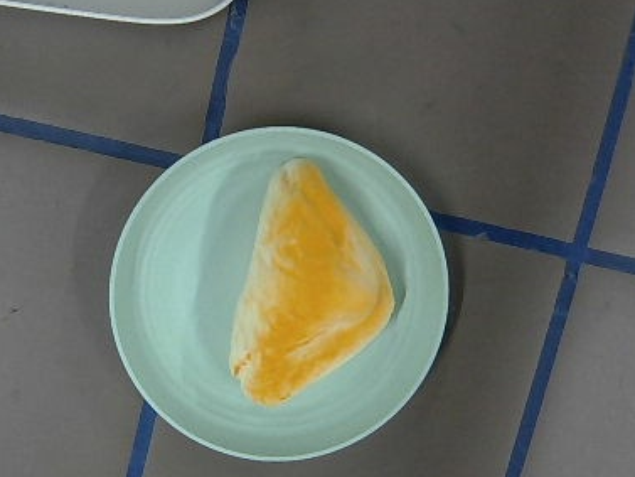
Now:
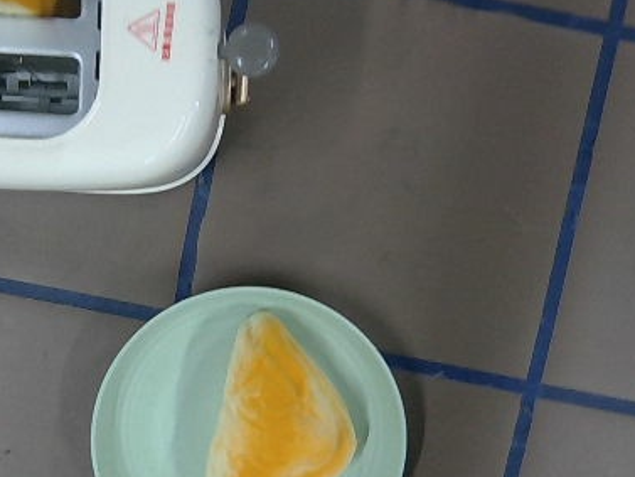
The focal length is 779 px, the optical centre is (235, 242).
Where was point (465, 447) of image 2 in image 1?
[506, 313]
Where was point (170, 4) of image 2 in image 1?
out of view
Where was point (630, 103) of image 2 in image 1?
out of view
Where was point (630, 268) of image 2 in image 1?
out of view
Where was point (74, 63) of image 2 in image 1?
out of view
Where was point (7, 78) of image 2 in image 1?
out of view
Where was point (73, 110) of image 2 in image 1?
out of view
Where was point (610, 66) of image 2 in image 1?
out of view
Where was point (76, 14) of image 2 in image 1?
out of view
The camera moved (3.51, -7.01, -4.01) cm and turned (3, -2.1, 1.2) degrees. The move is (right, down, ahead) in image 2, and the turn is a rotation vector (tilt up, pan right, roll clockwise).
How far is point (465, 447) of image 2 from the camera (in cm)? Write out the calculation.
Same point in image 1: (506, 313)
Lens distortion: small
Corrected for the turn = (506, 313) rotated by (-3, 2.1, -1.2) degrees = (542, 349)
Shift in y = 349 - 447 = -98 px
Pixels from centre = 349 - 242 = 107 px
Depth = (focal length * move down - pixels from centre * move ahead) / shift = (779 * (-7.01) - 107 * (-4.01)) / (-98) = (-5460.79 - (-429.07)) / (-98) = -5031.72 / (-98) = 51.3 cm
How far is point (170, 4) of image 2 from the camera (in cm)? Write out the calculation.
Same point in image 1: out of view, so can't triangulate
Depth by eye: about 33.8 cm
